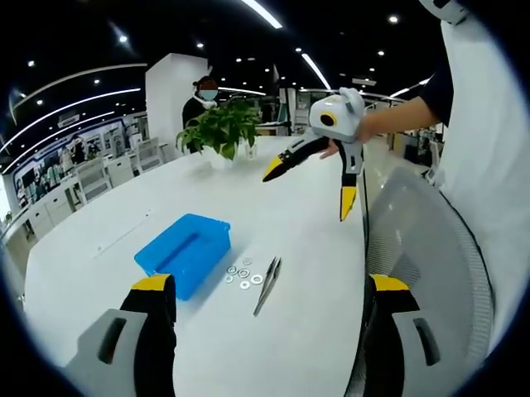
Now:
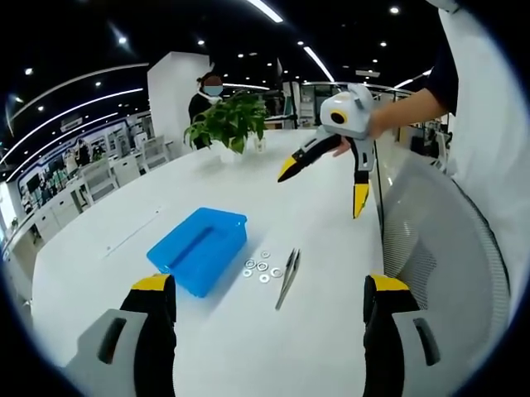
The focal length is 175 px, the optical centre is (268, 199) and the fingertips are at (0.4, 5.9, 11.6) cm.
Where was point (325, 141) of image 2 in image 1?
[313, 142]
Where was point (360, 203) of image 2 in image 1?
[347, 206]
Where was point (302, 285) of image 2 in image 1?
[283, 292]
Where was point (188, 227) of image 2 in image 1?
[174, 232]
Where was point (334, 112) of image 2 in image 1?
[324, 114]
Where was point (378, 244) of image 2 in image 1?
[362, 253]
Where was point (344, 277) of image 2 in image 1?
[325, 285]
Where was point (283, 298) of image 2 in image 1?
[262, 304]
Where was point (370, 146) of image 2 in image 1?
[359, 150]
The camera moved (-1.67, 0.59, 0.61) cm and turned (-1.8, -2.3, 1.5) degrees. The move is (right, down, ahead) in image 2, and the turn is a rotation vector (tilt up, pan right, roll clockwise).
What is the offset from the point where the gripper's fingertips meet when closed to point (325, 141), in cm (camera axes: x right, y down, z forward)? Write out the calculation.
Match in image 1: (313, 142)
Lens distortion: small
Corrected for the turn = (313, 142) rotated by (1.8, 2.3, -1.5) degrees = (319, 134)
Parallax in y = 134 - 141 = -7 px, too small to triangulate
Depth: about 27.5 cm
Right of the camera: about 9.7 cm
Down from the camera: about -10.0 cm
From the fingertips = (right, down, depth) - fingertips = (9.7, -10.0, 27.5) - (0.4, 5.9, 11.6) = (9.3, -15.9, 15.9) cm
Between the fingers? no
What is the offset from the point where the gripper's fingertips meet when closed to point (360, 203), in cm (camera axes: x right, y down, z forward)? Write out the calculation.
Match in image 1: (347, 206)
Lens distortion: small
Corrected for the turn = (347, 206) rotated by (1.8, 2.3, -1.5) degrees = (356, 198)
Parallax in y = 198 - 203 = -5 px, too small to triangulate
Depth: about 23.9 cm
Right of the camera: about 13.9 cm
Down from the camera: about 0.6 cm
From the fingertips = (right, down, depth) - fingertips = (13.9, 0.6, 23.9) - (0.4, 5.9, 11.6) = (13.5, -5.3, 12.3) cm
Between the fingers? no
